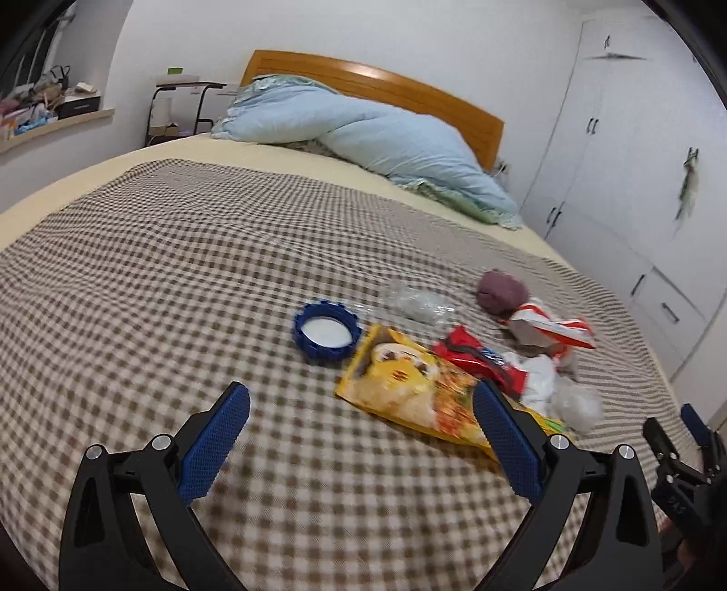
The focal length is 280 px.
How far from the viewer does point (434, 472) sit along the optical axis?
0.502 ft

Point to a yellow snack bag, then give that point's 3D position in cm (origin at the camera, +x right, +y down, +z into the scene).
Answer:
(409, 391), at (3.5, 5.9, 18.4)

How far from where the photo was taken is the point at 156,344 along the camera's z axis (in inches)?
6.44

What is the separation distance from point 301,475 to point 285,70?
1.933 metres

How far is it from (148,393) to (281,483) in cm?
9.5

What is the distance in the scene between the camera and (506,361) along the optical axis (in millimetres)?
259

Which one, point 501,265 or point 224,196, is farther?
point 501,265

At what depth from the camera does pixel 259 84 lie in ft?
3.546

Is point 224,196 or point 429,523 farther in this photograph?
point 224,196

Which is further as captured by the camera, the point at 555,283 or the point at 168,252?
the point at 555,283

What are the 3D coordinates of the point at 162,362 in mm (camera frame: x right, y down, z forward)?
(-133, 38, 153)

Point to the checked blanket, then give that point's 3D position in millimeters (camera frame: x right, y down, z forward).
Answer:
(159,272), at (-198, -33, 226)

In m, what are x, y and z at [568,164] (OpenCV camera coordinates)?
(1.418, -0.955, 1.319)

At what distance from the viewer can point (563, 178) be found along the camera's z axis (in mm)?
1368

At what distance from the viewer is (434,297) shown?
28.5 cm

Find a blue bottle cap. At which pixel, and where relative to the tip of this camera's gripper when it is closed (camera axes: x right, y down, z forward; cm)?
(326, 332), offset (-2.5, -1.4, 8.7)

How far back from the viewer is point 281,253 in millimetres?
285

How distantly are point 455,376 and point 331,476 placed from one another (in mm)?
120

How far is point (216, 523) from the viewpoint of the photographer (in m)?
0.091

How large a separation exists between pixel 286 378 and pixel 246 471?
74 mm
